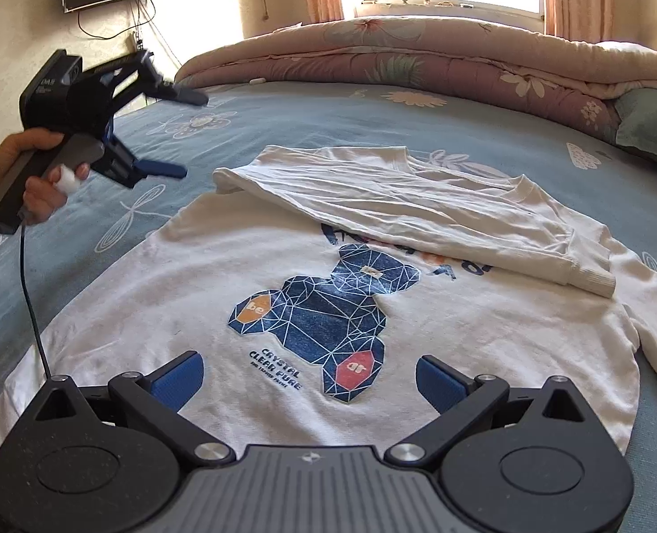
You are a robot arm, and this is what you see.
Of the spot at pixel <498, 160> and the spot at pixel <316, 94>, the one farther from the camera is the spot at pixel <316, 94>.
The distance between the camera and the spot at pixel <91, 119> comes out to 21.1 centimetres.
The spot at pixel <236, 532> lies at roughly 3.5 centimetres from the camera.
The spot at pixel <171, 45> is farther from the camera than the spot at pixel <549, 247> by 130.4 centimetres.
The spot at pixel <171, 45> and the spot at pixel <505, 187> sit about 210.7 centimetres from each other.
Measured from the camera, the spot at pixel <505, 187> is 33.0 centimetres away.
